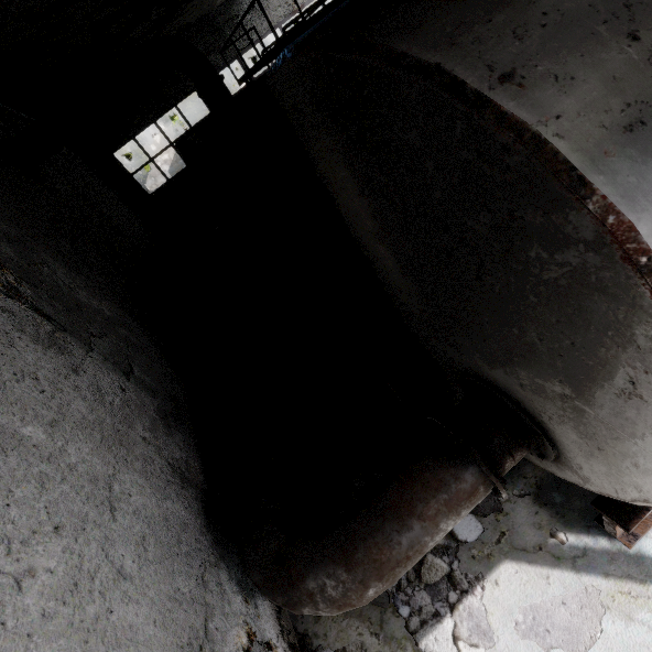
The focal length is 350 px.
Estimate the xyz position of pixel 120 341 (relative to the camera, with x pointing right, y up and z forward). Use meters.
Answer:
(-2.89, -0.23, 4.89)

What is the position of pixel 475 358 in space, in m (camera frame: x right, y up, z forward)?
(1.06, -0.24, 2.52)

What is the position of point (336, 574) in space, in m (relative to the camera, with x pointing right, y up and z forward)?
(0.07, -1.73, 2.41)

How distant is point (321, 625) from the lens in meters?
3.31

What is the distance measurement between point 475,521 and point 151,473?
307 centimetres

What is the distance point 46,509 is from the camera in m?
2.14

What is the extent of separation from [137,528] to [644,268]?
3344 mm

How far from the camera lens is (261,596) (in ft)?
11.0

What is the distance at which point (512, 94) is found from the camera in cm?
107

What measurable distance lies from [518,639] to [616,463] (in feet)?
5.66

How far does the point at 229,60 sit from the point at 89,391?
19.9m

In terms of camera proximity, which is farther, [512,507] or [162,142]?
[162,142]

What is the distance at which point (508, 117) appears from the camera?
1.06m

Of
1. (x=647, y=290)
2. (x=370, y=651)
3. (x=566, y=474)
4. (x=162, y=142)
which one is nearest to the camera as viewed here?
(x=647, y=290)

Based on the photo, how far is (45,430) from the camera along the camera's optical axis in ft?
8.52

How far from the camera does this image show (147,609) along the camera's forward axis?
7.28ft

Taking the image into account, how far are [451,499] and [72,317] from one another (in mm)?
4517

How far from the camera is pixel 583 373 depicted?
1.61 m

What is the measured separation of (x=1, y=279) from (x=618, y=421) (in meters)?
5.13

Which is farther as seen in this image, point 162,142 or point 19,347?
point 162,142

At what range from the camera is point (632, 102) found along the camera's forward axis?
1.04 meters

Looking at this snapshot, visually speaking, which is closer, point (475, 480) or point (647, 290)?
point (647, 290)

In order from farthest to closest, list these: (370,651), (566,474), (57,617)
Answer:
(370,651) → (566,474) → (57,617)
